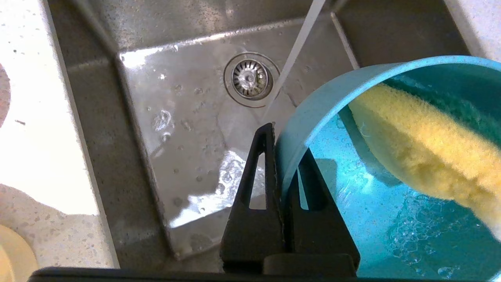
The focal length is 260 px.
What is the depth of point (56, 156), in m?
0.214
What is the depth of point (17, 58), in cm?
22.3
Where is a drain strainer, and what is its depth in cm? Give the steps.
Pixel: (251, 71)
Edges: (225, 67), (271, 88)
Size in the image = √((271 - 225)² + (88 - 67)²) = 51 px
Actual size ≈ 9.8 cm
Distance = focal length × actual size / size in the image = 260 × 9.8 / 51 = 50.0 cm
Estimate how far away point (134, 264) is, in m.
0.248
